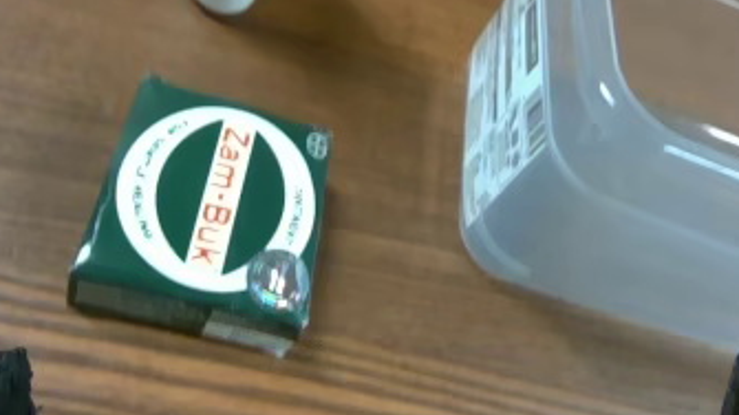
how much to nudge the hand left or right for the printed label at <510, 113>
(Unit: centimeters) 4.2 centimeters right
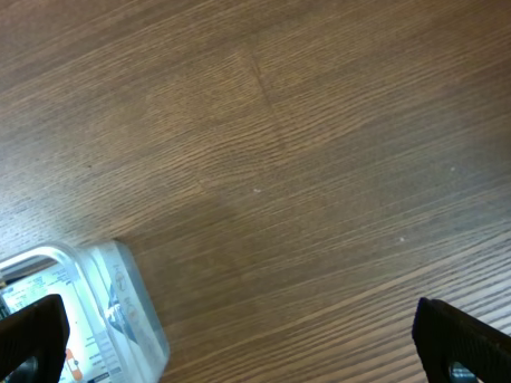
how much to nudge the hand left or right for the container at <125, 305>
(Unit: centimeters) 9.2 centimeters left
